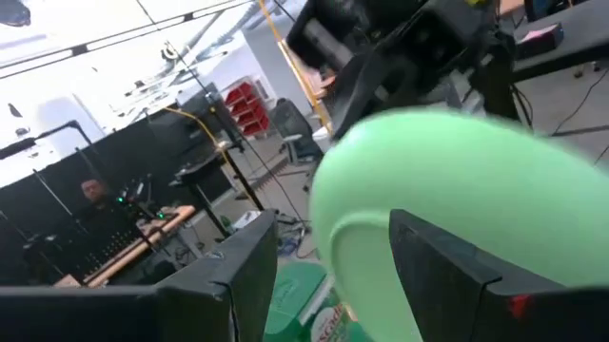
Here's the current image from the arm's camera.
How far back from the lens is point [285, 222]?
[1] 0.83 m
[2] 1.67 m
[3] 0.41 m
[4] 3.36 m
4

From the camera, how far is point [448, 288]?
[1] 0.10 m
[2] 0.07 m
2

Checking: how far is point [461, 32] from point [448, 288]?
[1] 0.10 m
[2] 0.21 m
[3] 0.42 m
2

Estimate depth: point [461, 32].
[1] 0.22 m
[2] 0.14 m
1

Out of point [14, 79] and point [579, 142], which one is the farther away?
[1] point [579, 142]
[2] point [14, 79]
2

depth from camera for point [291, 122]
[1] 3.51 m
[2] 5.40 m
1

